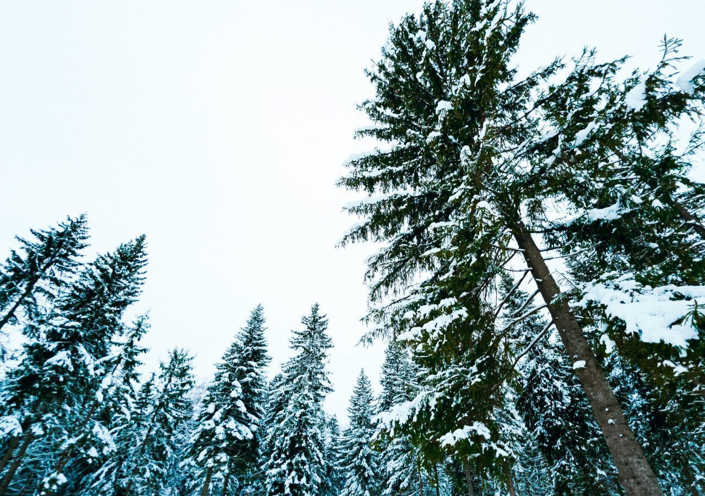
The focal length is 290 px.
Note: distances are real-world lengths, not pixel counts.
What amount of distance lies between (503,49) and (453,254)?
4.57 m

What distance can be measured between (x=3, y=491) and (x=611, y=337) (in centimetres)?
2064

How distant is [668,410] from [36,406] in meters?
22.6

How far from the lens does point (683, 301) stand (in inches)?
110

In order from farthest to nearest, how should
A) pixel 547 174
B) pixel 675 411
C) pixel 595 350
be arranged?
1. pixel 675 411
2. pixel 547 174
3. pixel 595 350

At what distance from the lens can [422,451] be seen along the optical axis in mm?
5000

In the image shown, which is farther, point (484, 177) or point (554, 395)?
point (554, 395)

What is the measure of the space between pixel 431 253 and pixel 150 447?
25.3m

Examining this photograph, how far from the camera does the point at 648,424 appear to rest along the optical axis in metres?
14.5

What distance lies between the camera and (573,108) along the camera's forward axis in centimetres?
486

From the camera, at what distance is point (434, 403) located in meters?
4.96

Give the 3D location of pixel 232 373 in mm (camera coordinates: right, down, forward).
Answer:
(-8171, 8584, 19859)

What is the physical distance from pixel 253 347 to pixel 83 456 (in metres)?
10.1

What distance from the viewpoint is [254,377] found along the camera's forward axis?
20172 mm

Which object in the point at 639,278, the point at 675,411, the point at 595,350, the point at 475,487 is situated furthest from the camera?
the point at 475,487

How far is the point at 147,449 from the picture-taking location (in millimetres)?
19969

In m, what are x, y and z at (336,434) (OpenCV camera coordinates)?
(-2.15, 25.55, 39.91)

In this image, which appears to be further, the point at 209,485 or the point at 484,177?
the point at 209,485

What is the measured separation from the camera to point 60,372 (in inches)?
518

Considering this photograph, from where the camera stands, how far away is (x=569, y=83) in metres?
5.73

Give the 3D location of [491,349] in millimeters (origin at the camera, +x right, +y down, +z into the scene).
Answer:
(2524, 1851, 5305)

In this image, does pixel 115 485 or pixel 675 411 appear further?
pixel 115 485

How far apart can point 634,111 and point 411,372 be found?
23499mm
